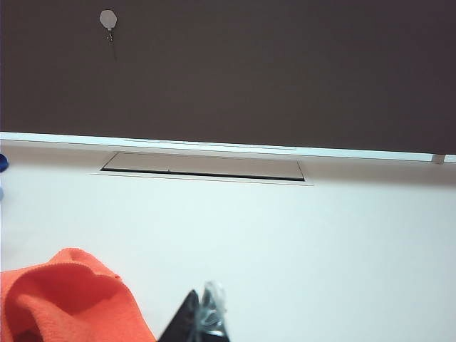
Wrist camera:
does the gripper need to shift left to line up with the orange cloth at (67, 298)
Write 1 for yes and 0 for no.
1
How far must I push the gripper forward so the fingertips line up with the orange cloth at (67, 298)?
4.4 inches
